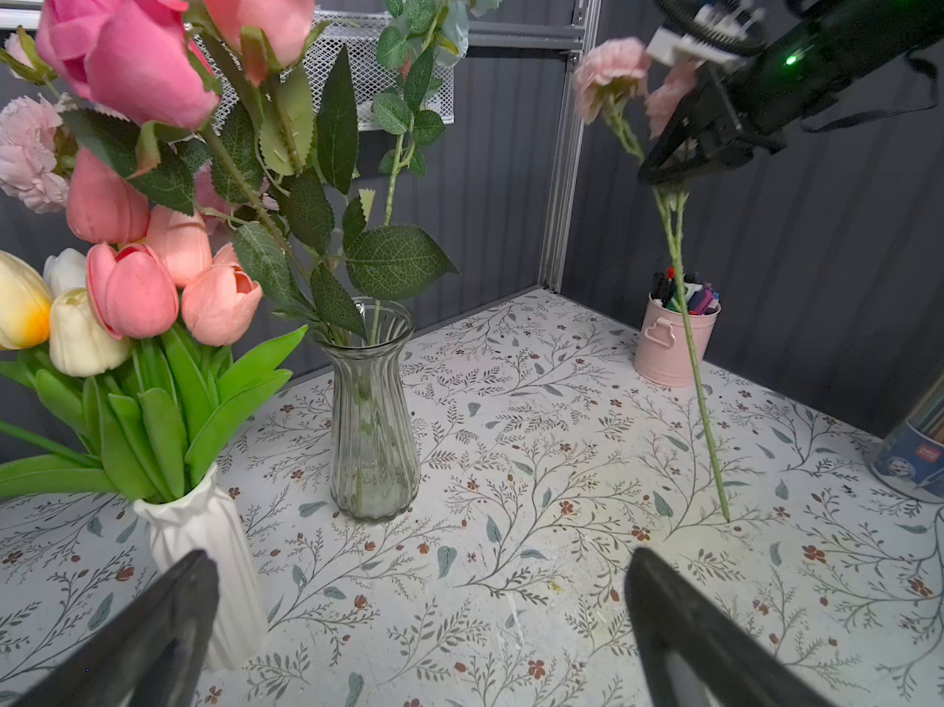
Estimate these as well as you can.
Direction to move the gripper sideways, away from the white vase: right.
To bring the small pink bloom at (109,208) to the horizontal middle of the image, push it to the right.
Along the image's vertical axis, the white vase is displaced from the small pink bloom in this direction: down.
